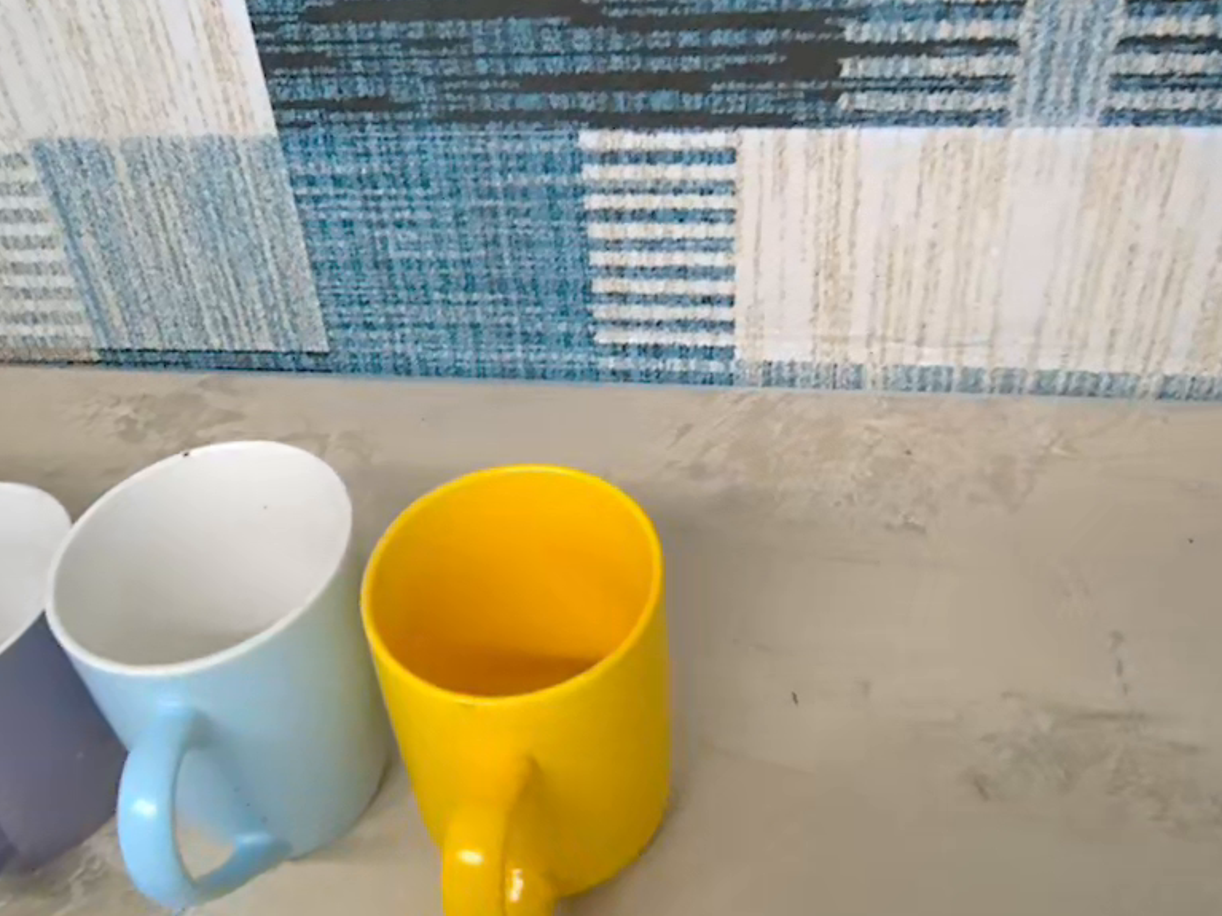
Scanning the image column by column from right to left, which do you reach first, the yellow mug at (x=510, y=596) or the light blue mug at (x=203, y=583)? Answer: the yellow mug
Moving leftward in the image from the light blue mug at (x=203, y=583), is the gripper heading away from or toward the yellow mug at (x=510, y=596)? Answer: away from
